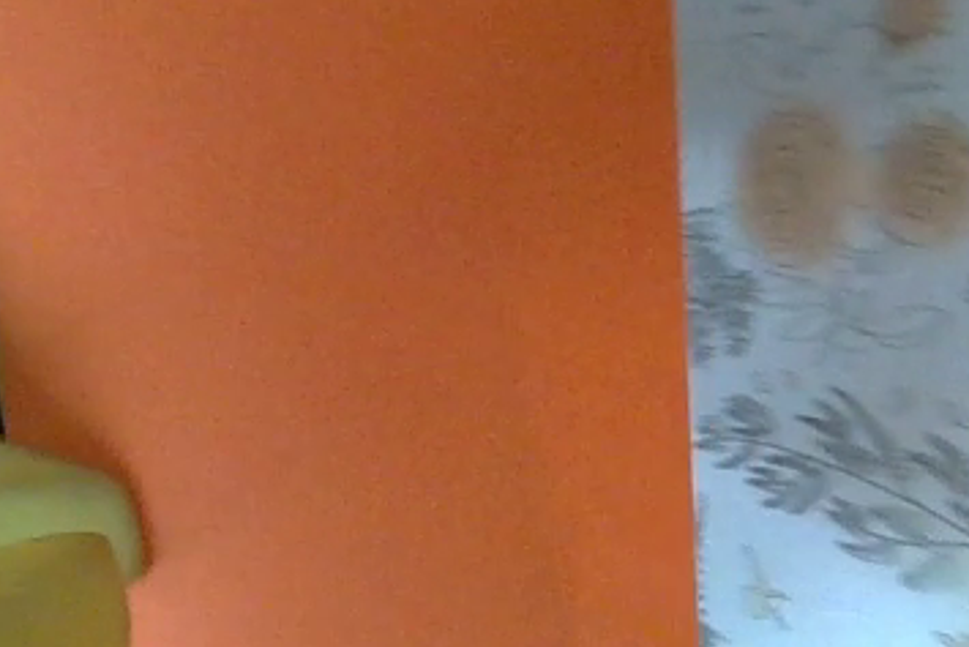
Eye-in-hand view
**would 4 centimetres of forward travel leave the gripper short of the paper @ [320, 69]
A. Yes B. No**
A

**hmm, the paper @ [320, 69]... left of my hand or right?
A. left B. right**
A

